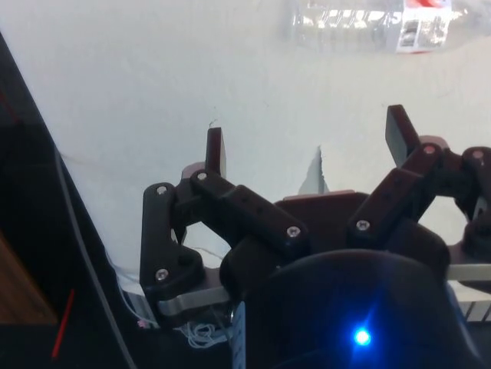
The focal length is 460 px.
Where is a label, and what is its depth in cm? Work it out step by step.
Pixel: (426, 18)
Endpoints: (402, 26), (448, 26)
Span in the image = 448 − 402 = 46 px
True span ≈ 4.6 cm
Distance = focal length × true span / span in the image = 460 × 4.6 / 46 = 46.0 cm
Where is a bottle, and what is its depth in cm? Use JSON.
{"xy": [330, 26], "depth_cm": 53.4}
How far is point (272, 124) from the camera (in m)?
0.634
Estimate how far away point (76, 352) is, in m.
1.059
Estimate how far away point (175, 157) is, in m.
0.679
